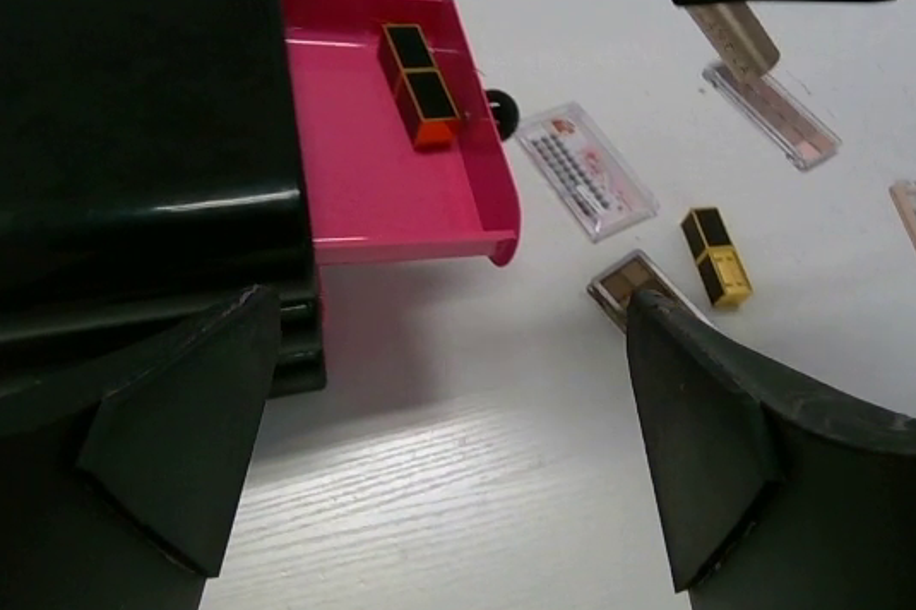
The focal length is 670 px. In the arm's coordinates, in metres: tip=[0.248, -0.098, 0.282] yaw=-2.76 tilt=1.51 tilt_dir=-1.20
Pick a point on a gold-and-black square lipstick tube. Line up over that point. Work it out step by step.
Gold-and-black square lipstick tube: pixel (716, 256)
Spot straight below the gripper: (378, 543)
Offset right in the picture ≈ 0.223 m
Offset up in the picture ≈ 0.194 m
Picture right, in the arm's axes = (cos(yaw), sin(yaw)) = (cos(-2.76), sin(-2.76)) = (-0.928, -0.372)
Picture up, in the arm's axes = (-sin(yaw), cos(yaw)) = (0.372, -0.928)
Move = offset right × picture right + offset up × picture up = 0.223 × (-0.928, -0.372) + 0.194 × (0.372, -0.928) = (-0.135, -0.263) m
Goal = tip + move = (0.248, -0.098) + (-0.135, -0.263) = (0.113, -0.361) m
Length of the move = √((-0.135)² + (-0.263)²) = 0.296 m
Already lined up (within 0.02 m)? 0.296 ≥ 0.02, so no
